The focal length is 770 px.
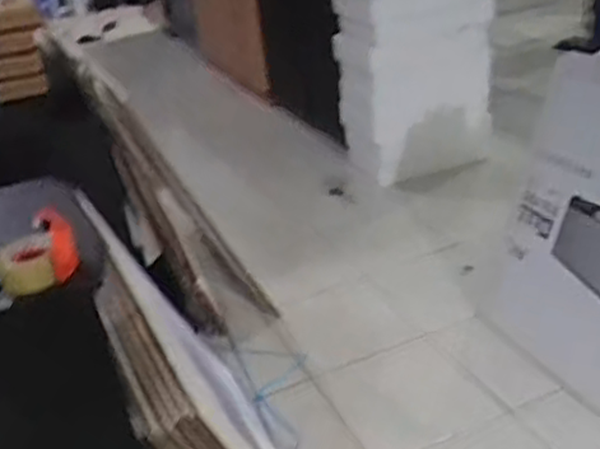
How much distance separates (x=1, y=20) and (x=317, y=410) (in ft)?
4.234

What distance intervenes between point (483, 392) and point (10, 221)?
121.1 centimetres

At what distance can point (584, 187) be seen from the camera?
1.976 meters

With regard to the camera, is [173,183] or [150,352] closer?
[150,352]

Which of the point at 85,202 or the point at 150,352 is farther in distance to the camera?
the point at 85,202

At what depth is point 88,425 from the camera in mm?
1361

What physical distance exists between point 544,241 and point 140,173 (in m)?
1.090

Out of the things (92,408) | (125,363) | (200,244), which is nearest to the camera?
(125,363)

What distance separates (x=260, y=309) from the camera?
2.309 meters

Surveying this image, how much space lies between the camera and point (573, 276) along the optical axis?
1.966 meters

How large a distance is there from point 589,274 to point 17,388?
1375mm

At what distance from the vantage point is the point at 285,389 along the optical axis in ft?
6.605

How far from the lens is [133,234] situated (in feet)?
7.018

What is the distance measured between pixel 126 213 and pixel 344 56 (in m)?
1.166

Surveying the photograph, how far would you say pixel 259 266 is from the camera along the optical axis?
2.894 m

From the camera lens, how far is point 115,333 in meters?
1.222

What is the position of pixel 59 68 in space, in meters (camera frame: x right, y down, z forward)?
(-0.650, -0.423, 2.067)

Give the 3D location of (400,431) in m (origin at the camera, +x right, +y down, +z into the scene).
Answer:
(0.248, 0.512, 1.901)

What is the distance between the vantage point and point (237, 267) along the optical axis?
2.243 meters

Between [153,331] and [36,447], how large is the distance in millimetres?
283

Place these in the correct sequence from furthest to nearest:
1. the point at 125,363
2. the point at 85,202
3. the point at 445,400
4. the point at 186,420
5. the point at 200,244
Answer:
1. the point at 200,244
2. the point at 445,400
3. the point at 85,202
4. the point at 125,363
5. the point at 186,420

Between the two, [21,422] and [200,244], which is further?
[200,244]

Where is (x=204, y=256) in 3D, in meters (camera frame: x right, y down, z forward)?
(-0.275, 0.092, 2.211)
